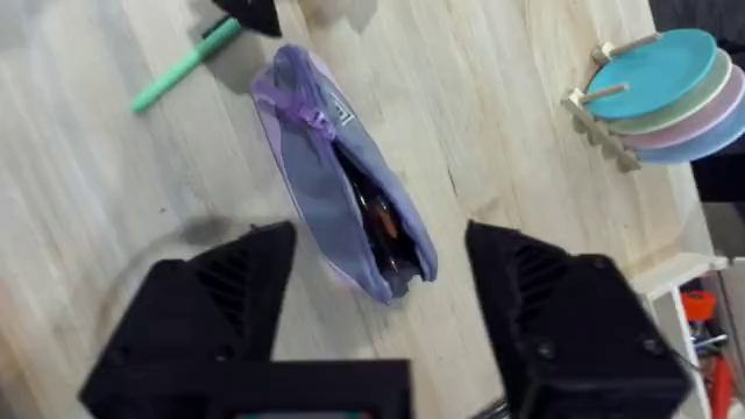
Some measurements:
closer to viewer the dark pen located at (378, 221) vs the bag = the bag
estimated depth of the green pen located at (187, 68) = 35.4 cm
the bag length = 22.4 cm
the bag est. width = 8.1 cm
